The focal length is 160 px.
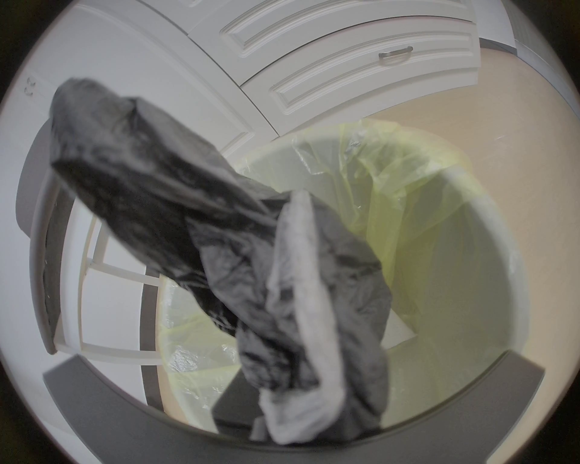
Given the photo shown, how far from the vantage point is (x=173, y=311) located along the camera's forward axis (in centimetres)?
11.9

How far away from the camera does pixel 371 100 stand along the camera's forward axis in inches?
13.20

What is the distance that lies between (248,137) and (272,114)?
0.101 m

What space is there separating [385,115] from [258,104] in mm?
367

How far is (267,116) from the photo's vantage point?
36.3 cm

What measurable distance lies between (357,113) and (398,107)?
0.137 metres

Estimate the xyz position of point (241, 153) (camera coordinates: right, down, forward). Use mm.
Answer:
(-154, -252, 455)

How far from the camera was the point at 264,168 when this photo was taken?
0.120 m

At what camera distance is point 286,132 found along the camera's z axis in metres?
0.415

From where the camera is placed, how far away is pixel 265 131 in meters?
0.405

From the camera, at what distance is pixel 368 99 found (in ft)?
1.093

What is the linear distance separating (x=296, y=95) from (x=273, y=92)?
0.058 metres

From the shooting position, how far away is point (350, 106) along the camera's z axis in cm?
35.6

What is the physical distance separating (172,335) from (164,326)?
0.039 ft

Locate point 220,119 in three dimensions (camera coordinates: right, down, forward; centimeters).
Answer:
(-18.8, -30.6, 34.5)

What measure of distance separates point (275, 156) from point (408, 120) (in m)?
0.464

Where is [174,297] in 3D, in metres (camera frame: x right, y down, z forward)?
(-0.112, 0.063, 0.124)

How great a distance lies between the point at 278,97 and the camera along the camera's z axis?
1.052 feet
